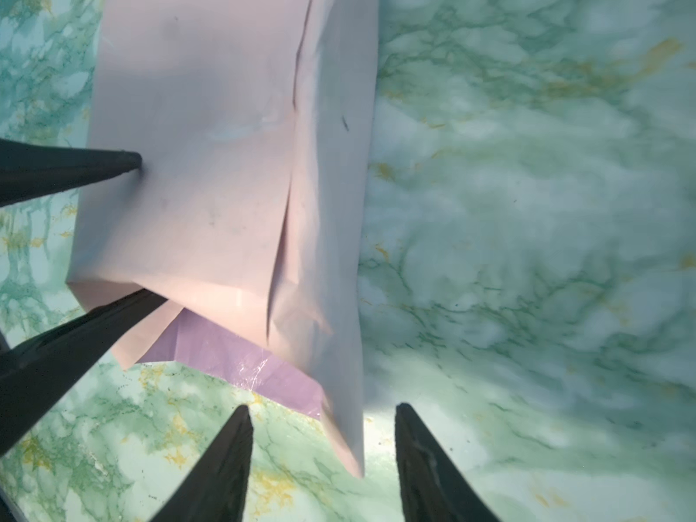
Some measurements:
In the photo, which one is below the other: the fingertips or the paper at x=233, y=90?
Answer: the fingertips
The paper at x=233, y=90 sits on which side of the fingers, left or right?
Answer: left
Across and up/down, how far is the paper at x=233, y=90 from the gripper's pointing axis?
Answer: left: 1.2 in / up: 3.5 in
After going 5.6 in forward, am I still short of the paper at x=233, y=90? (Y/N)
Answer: N
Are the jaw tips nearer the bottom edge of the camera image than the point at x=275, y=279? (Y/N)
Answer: Y
